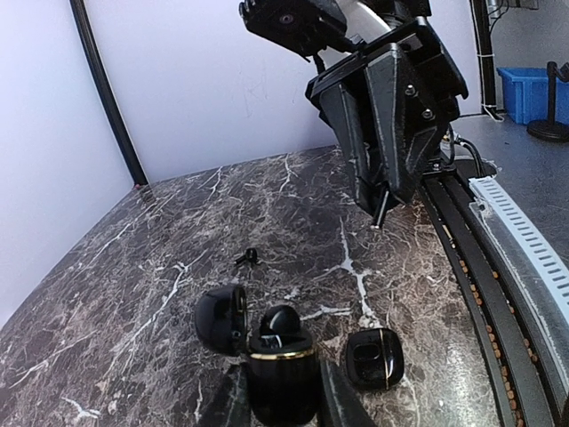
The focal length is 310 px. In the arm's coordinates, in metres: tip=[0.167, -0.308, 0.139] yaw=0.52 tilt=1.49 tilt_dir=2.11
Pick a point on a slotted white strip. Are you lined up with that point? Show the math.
Slotted white strip: at (534, 249)
Spot straight below the gripper: (284, 376)
Gap right in the picture ≈ 0.249 m
Gap up in the picture ≈ 0.145 m
Picture right, in the arm's axes = (cos(yaw), sin(yaw)) = (cos(0.52), sin(0.52)) = (0.868, 0.497)
Picture up, in the arm's axes = (-sin(yaw), cos(yaw)) = (-0.497, 0.868)
Move = gap right · picture right + gap up · picture up = 0.249 · (0.868, 0.497) + 0.145 · (-0.497, 0.868) = (0.144, 0.250) m
Goal = tip + move = (0.167, -0.308) + (0.144, 0.250) = (0.311, -0.058) m
Distance to move = √(0.144² + 0.250²) = 0.289 m
Lined up (within 0.02 m)? 0.289 ≥ 0.02, so no
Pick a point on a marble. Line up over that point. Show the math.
Marble: at (101, 349)
Spot straight below the gripper: (284, 376)
Gap right in the picture ≈ -0.257 m
Gap up in the picture ≈ 0.129 m
Picture right, in the arm's axes = (cos(yaw), sin(yaw)) = (cos(0.52), sin(0.52)) = (0.868, 0.497)
Picture up, in the arm's axes = (-sin(yaw), cos(yaw)) = (-0.497, 0.868)
Move = gap right · picture right + gap up · picture up = -0.257 · (0.868, 0.497) + 0.129 · (-0.497, 0.868) = (-0.287, -0.016) m
Goal = tip + move = (0.167, -0.308) + (-0.287, -0.016) = (-0.120, -0.324) m
Distance to move = √((-0.287)² + (-0.016)²) = 0.287 m
Lined up before the move (within 0.02 m)? 0.287 ≥ 0.02, so no
